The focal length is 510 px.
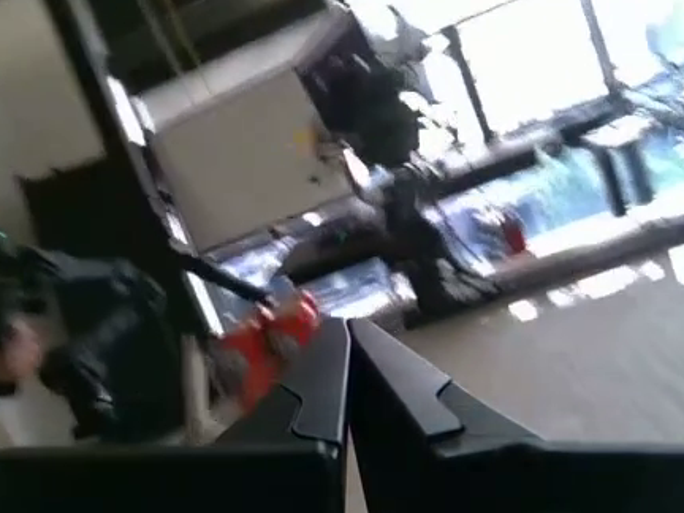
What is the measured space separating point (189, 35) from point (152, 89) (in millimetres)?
469

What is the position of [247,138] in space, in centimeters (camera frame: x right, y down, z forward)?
(-62.0, -76.8, 330.3)

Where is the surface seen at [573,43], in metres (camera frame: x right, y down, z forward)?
(1.332, -1.232, 3.058)

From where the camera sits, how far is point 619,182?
3042mm

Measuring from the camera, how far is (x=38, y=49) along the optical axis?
6.737 feet

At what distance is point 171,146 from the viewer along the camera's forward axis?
3364 mm

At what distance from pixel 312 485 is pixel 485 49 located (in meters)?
3.432

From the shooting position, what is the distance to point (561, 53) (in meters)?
3.078

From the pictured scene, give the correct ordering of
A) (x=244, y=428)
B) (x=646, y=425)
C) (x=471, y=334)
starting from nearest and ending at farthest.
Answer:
(x=244, y=428) → (x=646, y=425) → (x=471, y=334)

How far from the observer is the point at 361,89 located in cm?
64.2

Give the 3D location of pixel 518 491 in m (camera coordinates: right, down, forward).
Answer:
(0.013, 0.018, 0.039)

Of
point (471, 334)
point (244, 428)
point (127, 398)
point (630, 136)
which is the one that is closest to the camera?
point (244, 428)

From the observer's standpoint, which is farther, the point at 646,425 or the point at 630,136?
the point at 630,136

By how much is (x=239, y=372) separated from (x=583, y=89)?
3.114 metres

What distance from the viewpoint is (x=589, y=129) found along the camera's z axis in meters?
3.095

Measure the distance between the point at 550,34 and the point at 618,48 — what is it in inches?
14.53

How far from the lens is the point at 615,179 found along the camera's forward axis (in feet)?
9.969

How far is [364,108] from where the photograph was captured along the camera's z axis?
640mm

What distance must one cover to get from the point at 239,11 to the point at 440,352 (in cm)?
289.9

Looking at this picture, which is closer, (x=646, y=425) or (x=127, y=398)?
(x=646, y=425)

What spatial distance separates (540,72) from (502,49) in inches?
10.20

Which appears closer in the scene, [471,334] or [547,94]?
[471,334]

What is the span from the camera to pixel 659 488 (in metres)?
0.037
